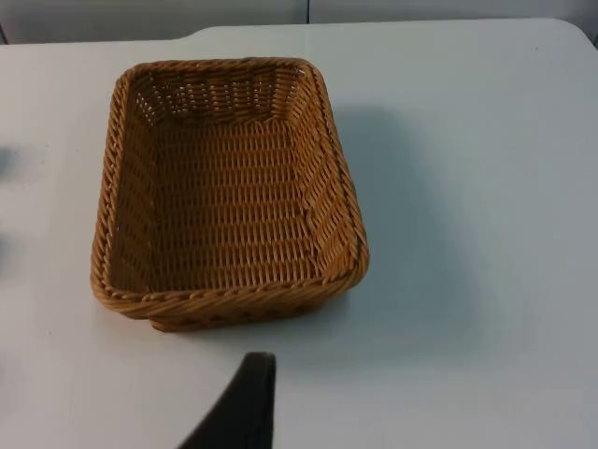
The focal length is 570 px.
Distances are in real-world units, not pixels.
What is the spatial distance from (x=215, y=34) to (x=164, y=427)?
51.2 centimetres

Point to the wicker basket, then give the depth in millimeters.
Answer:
(229, 193), 533 millimeters

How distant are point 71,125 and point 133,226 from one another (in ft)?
0.685

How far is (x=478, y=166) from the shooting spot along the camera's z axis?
0.569 m

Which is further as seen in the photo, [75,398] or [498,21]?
[498,21]

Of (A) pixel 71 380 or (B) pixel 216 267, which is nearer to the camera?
(A) pixel 71 380

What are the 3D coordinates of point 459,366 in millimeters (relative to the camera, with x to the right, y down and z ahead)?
(120, 93, 426)

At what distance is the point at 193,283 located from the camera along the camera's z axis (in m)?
0.465

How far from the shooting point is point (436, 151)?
58.4 cm

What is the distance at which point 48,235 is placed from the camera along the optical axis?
1.651 ft

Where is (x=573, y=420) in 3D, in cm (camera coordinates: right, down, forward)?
(19.1, 12.5, 40.0)

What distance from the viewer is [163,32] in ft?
2.596

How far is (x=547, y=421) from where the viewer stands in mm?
399

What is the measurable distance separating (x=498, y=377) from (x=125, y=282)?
281 millimetres

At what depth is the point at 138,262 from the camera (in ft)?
1.489

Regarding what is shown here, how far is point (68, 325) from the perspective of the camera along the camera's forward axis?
1.458 ft

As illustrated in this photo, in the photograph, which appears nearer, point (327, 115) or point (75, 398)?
point (75, 398)

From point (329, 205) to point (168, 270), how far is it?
14.4 centimetres
